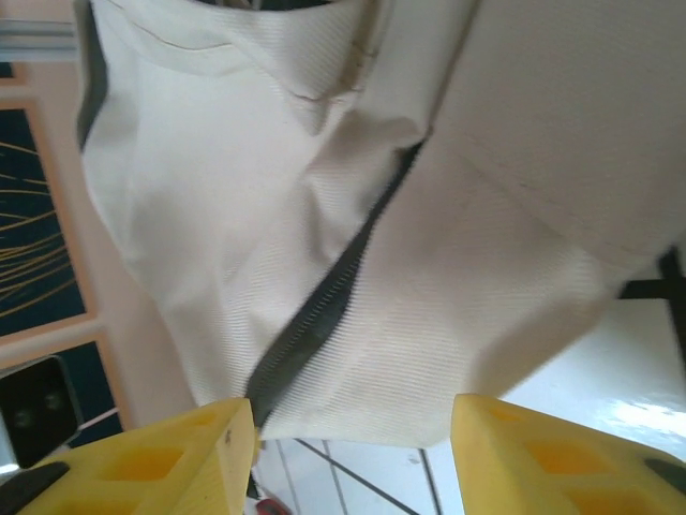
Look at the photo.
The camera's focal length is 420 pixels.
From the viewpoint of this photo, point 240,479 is 8 cm away.
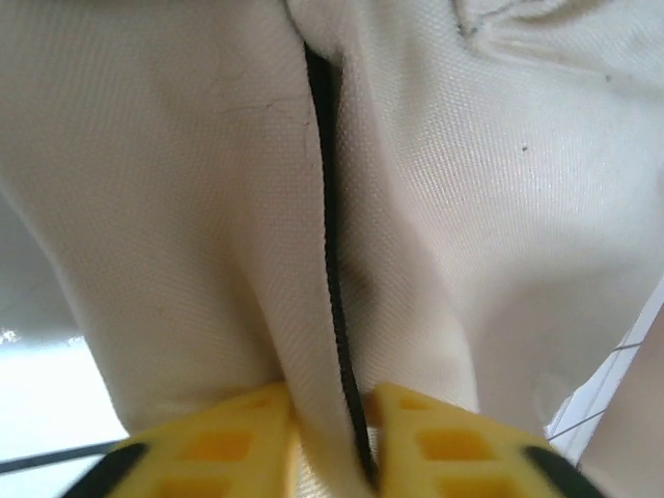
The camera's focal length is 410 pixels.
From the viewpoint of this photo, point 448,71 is 10 cm away.
